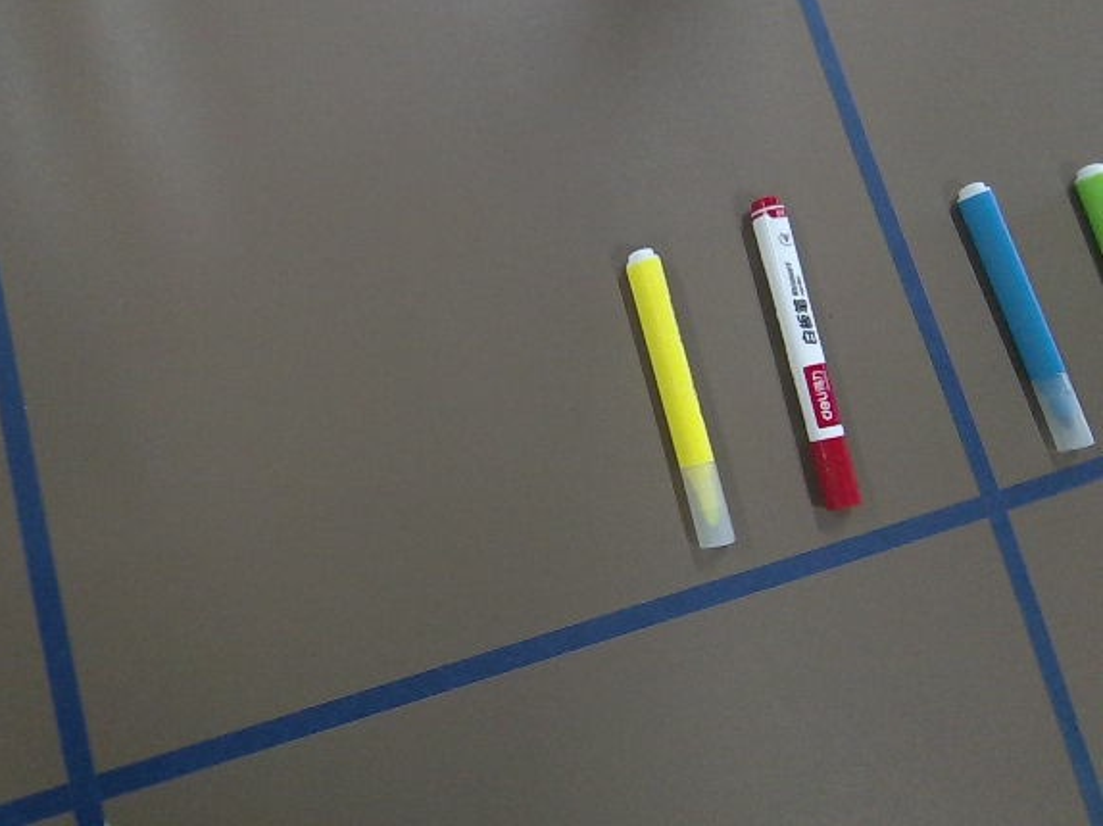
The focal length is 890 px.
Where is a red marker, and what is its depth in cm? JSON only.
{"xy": [806, 352], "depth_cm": 39.6}
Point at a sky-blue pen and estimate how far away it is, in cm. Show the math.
Position in the image: (1025, 312)
Endpoints: (970, 186), (1078, 449)
Size in pixels = √((1078 - 970)² + (449 - 186)²) = 284 px
Physical size ≈ 13.3 cm
Depth = focal length · physical size / size in pixels = 890 · 13.3 / 284 = 41.7 cm
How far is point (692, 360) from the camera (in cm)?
40.3
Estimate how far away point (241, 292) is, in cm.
37.8
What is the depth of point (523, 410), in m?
0.387
